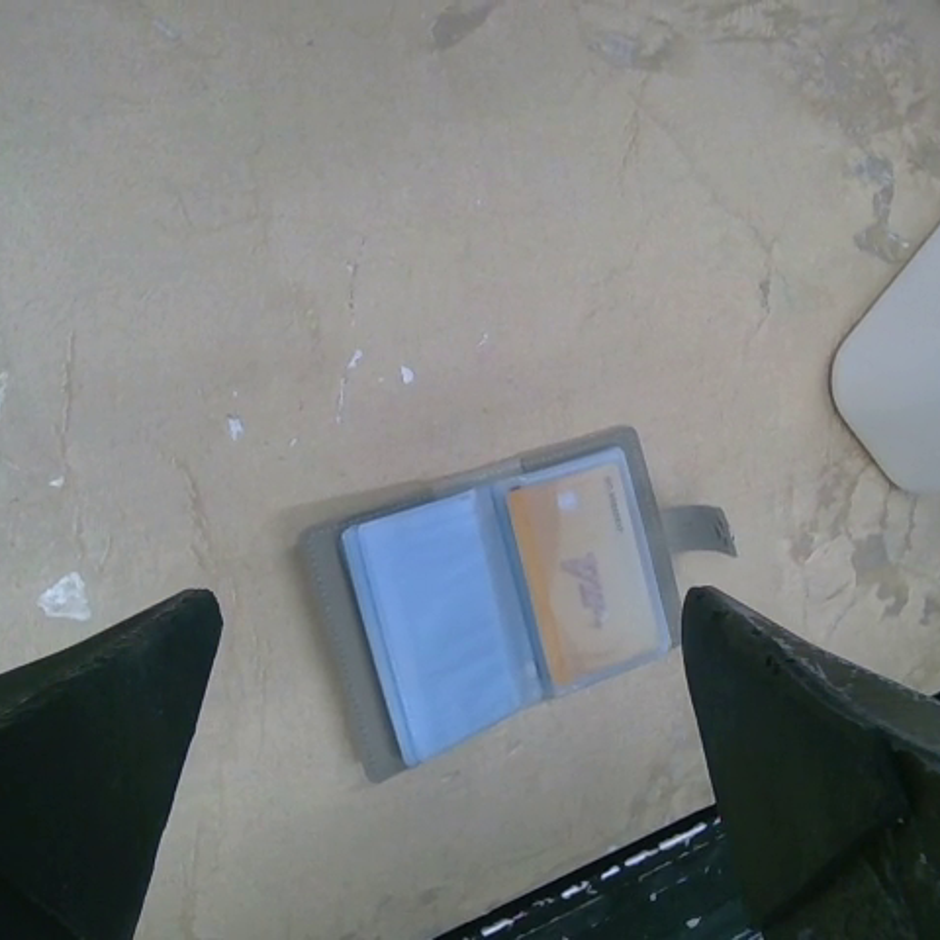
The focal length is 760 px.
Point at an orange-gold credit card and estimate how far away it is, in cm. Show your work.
Pixel: (578, 537)
Opposite edges: (564, 478), (611, 666)
Size in the image = sqrt((611 - 564)^2 + (666 - 478)^2) = 194 px
Physical size: about 8.5 cm
Distance = focal length * physical size / size in the image = 760 * 8.5 / 194 = 33.3 cm
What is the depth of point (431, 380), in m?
0.32
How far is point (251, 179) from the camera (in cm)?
29.3
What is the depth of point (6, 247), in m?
0.26
